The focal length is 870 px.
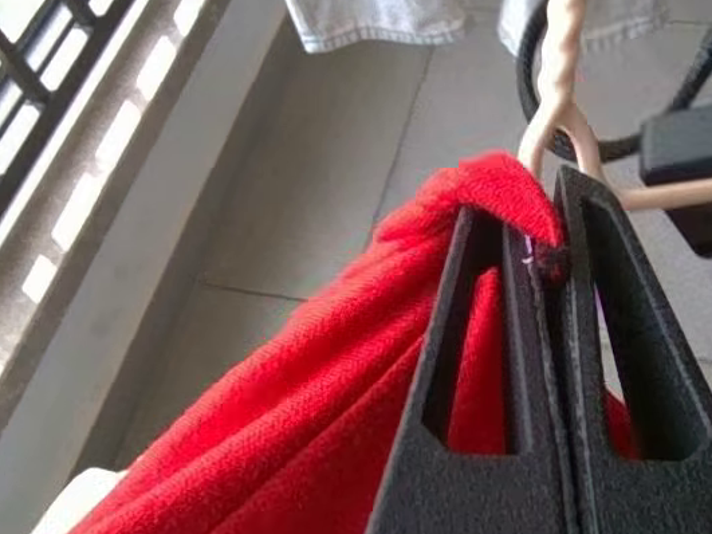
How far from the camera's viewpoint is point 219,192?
1362mm

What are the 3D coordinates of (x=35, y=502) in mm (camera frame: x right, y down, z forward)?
(-366, 272, 1075)

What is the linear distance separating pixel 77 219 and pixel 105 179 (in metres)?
0.06

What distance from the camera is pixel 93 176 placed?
43.62 inches

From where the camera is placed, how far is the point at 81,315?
43.36 inches

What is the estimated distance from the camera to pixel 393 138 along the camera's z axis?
1.39 metres

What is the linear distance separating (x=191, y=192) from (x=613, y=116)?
2.152 feet

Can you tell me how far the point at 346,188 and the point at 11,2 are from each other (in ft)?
1.70

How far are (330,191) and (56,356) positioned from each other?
0.48 m

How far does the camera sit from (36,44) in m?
1.15

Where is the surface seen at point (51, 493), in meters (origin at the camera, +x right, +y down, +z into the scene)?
(-0.356, 0.267, 1.097)

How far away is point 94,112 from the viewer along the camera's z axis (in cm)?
116.9

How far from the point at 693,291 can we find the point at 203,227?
71.4cm

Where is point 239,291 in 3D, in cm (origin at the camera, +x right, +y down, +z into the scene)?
(-16.3, 3.4, 129.7)

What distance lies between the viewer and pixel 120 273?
1165mm

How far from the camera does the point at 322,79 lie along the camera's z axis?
4.875ft

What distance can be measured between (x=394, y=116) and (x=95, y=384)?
0.61 meters

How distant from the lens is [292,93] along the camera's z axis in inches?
58.43
